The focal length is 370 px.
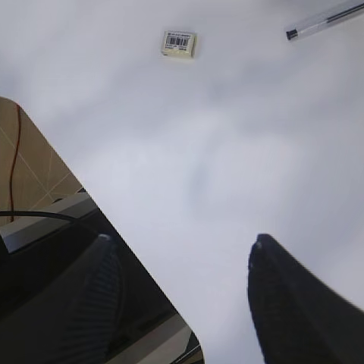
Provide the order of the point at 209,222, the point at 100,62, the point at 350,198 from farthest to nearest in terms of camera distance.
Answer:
the point at 100,62, the point at 209,222, the point at 350,198

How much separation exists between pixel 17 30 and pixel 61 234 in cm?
40.8

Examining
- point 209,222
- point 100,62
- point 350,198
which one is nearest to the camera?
point 350,198

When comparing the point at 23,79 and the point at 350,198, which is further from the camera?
the point at 23,79

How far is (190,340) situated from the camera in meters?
0.94

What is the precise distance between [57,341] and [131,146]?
0.33 m

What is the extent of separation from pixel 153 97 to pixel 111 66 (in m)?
0.06

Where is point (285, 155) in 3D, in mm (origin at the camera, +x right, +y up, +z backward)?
(98, 25, -352)

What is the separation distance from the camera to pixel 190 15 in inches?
15.06

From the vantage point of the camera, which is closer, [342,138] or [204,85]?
[342,138]

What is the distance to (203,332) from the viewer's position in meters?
0.36

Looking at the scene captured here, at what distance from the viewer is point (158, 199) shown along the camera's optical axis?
1.251 ft

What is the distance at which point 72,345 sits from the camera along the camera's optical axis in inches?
3.03

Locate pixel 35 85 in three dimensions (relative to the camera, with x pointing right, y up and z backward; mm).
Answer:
(-168, 110, -425)

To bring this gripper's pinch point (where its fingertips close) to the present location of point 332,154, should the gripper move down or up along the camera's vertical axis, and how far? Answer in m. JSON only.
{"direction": "up", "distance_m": 0.046}

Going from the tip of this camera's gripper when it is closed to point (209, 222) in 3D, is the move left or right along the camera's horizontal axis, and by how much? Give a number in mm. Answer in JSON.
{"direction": "right", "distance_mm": 28}

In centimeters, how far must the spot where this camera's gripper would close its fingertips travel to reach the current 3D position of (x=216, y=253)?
24.9

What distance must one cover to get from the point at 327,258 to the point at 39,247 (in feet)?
1.72

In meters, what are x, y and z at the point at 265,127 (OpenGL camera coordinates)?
(0.081, 0.052, -0.358)

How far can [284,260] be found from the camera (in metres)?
0.10

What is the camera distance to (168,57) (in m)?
0.39

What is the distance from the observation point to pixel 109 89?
15.77 inches

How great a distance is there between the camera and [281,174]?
352mm

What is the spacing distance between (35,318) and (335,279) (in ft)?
1.03

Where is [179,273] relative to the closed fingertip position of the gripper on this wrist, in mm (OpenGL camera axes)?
(-2, -69, -250)

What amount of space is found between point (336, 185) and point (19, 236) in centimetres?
64.3

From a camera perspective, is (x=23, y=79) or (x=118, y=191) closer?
(x=118, y=191)
